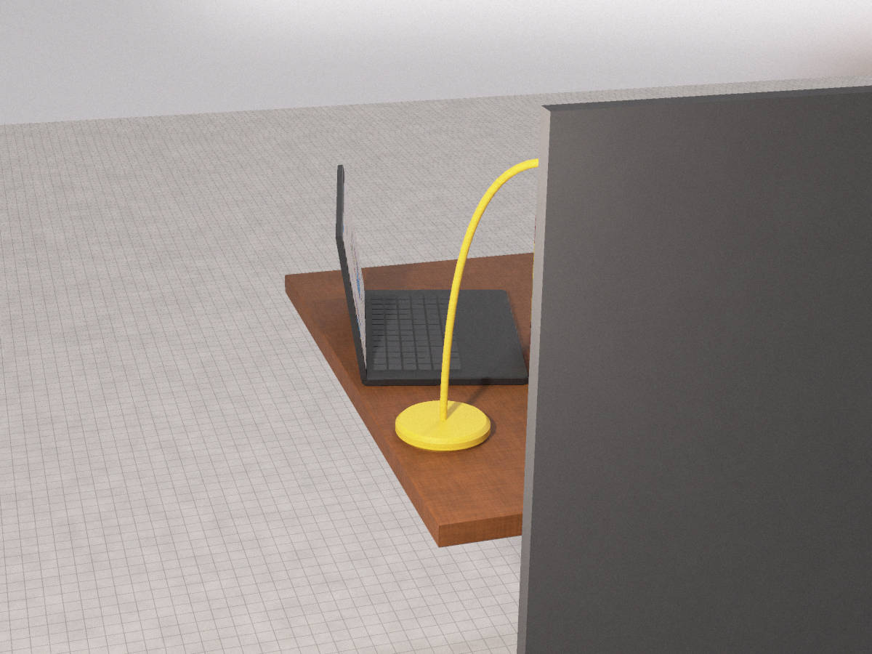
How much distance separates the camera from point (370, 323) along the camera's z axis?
2020 mm

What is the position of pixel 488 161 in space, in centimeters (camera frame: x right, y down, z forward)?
(19.8, -62.0, 554.2)

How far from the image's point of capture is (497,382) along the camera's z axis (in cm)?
186.5

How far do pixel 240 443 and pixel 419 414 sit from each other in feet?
5.494

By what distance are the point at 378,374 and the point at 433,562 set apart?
1.108 metres

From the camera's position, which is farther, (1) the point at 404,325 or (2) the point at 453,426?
(1) the point at 404,325

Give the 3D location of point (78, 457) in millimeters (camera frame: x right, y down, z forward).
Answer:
(-795, 290, 3281)

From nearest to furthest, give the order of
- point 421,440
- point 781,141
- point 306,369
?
point 781,141, point 421,440, point 306,369

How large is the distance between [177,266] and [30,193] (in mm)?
938

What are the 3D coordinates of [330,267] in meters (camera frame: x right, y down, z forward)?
(-0.316, -0.178, 4.442)

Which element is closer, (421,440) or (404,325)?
(421,440)

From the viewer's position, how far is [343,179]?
201.7cm

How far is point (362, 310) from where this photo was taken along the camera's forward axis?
197.6 centimetres

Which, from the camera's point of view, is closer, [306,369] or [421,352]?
[421,352]

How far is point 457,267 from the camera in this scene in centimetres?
164.8

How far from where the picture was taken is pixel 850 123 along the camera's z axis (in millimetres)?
1182

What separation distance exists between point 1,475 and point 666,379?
2.293 metres

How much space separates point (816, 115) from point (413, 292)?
1.026m

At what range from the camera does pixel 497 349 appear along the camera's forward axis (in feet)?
6.377

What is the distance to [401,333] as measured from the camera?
1.989 m

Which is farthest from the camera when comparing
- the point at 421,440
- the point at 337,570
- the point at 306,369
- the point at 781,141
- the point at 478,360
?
the point at 306,369

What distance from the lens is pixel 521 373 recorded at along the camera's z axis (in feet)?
6.153

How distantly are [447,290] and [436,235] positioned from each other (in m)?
2.608
